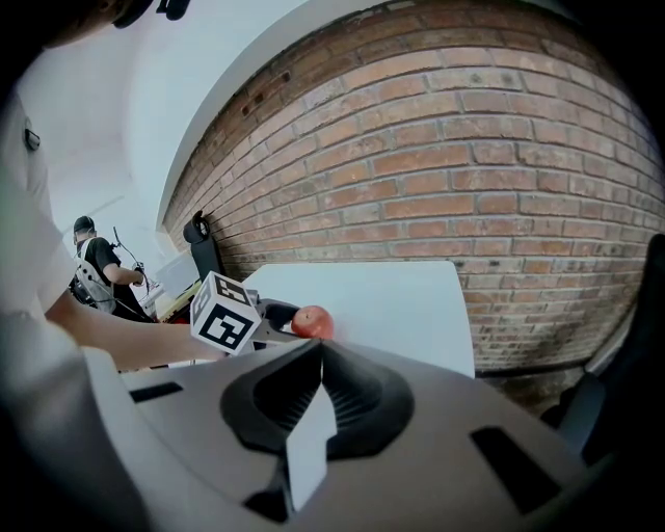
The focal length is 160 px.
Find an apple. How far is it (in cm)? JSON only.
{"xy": [311, 323], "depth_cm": 25.9}
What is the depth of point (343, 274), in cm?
49.4
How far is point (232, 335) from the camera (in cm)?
16.7
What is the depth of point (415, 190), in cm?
33.7
